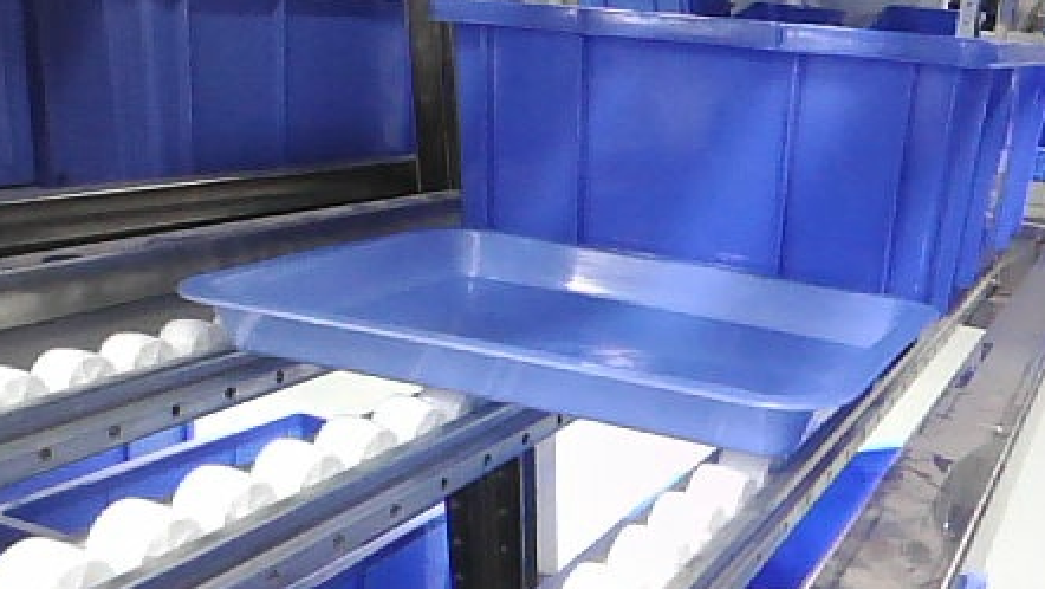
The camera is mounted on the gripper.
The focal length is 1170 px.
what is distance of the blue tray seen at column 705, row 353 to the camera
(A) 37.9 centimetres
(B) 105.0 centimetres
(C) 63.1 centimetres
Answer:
(C)
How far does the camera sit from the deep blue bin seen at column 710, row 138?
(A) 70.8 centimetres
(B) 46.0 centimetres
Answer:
(A)
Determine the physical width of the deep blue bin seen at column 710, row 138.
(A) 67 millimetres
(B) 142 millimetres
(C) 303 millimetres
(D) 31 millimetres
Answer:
(B)
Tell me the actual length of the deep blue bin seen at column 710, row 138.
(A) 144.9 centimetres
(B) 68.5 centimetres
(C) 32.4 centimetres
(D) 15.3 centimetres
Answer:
(C)
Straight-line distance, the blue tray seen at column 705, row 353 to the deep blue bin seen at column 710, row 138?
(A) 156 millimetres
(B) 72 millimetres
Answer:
(A)
